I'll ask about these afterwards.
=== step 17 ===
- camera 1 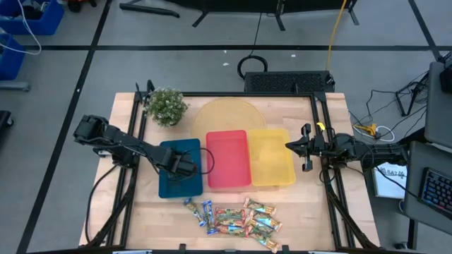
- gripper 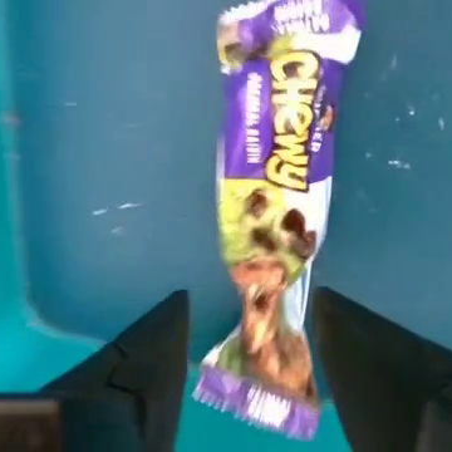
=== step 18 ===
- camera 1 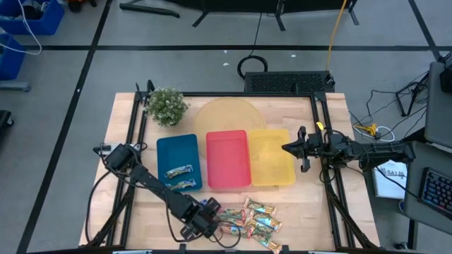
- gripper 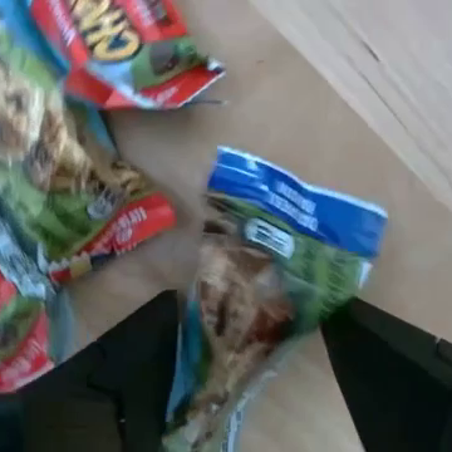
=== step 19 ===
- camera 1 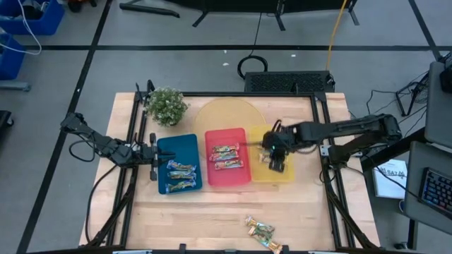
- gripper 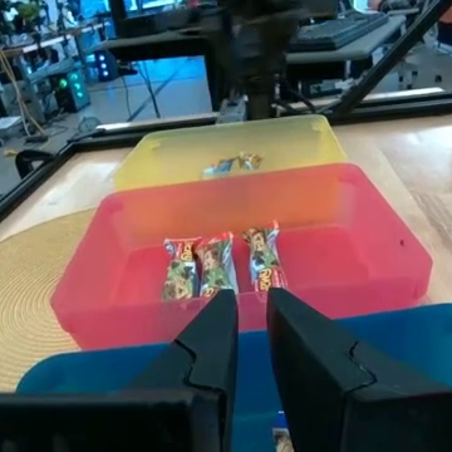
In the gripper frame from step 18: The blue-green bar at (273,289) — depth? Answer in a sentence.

The camera is separated from the blue-green bar at (273,289) by 8.2 centimetres.

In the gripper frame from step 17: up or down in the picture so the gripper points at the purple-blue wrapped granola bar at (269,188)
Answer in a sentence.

As shown by the wrist cam, the gripper reaches the purple-blue wrapped granola bar at (269,188) in aim by moving up.

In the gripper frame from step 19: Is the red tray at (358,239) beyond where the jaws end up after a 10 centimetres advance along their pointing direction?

Yes.

